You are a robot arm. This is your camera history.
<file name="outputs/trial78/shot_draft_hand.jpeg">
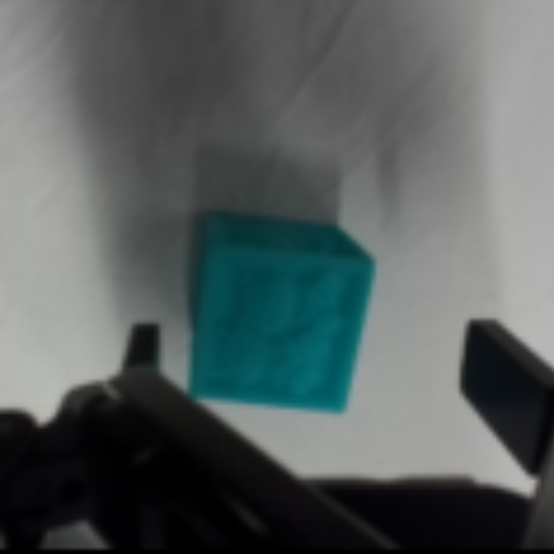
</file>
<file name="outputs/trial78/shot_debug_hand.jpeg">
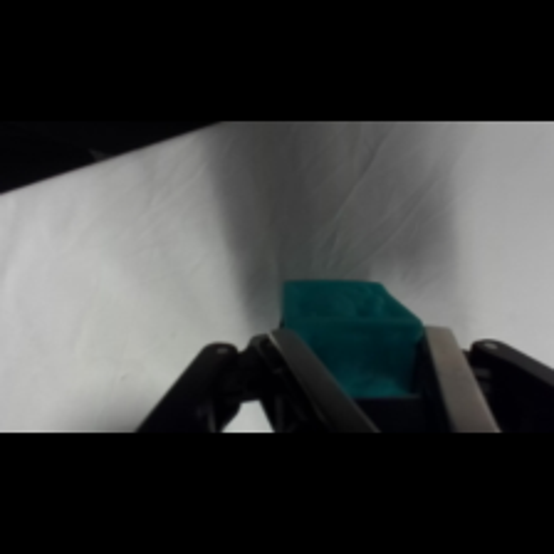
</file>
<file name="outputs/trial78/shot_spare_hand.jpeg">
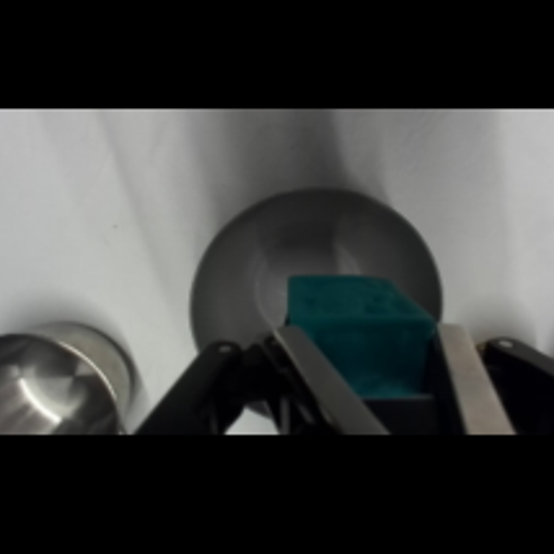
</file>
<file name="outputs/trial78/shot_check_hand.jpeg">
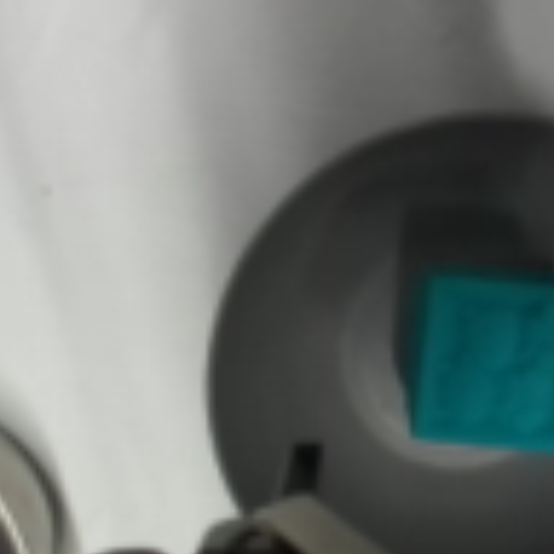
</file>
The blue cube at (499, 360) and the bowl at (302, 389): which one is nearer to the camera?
The blue cube is closer.
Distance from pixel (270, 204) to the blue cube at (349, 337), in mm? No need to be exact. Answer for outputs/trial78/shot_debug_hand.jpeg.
They're about 104 millimeters apart.
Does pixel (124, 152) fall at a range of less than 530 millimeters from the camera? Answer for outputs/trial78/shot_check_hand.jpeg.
Yes.
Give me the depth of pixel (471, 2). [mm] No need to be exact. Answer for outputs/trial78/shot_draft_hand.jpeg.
About 216 millimeters from the camera.
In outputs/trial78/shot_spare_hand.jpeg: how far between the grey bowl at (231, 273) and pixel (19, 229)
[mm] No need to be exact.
About 182 millimeters.
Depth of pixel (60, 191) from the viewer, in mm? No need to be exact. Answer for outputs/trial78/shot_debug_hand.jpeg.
The depth is 192 millimeters.
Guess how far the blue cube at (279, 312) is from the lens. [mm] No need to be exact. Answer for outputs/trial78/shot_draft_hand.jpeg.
185 millimeters, roughly.
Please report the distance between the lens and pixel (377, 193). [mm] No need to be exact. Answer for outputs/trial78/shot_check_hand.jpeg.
Looks like 244 millimeters.
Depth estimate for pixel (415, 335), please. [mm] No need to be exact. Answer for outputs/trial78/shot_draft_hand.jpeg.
Depth: 250 millimeters.
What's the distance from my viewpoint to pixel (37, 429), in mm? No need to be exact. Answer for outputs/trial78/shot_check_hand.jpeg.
Pixel (37, 429) sits about 297 millimeters away.
